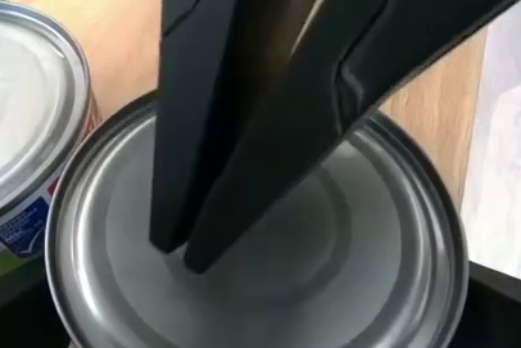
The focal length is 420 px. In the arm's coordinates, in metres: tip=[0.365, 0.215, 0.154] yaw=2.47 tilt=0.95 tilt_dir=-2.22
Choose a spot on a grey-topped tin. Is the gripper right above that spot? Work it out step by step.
Grey-topped tin: pixel (309, 299)
Spot straight below the gripper: (247, 260)
Gap right in the picture ≈ 0.009 m
Gap up in the picture ≈ -0.021 m
Picture right, in the arm's axes = (cos(yaw), sin(yaw)) = (cos(2.47), sin(2.47)) = (-0.783, 0.622)
Picture up, in the arm's axes = (-sin(yaw), cos(yaw)) = (-0.622, -0.783)
Move = gap right * picture right + gap up * picture up = 0.009 * (-0.783, 0.622) + (-0.021) * (-0.622, -0.783) = (0.006, 0.022) m
Goal = tip + move = (0.365, 0.215) + (0.006, 0.022) = (0.371, 0.237) m
Distance to move = sqrt(0.006^2 + 0.022^2) = 0.023 m
Lined up (within 0.02 m)? 0.023 >= 0.02, so no
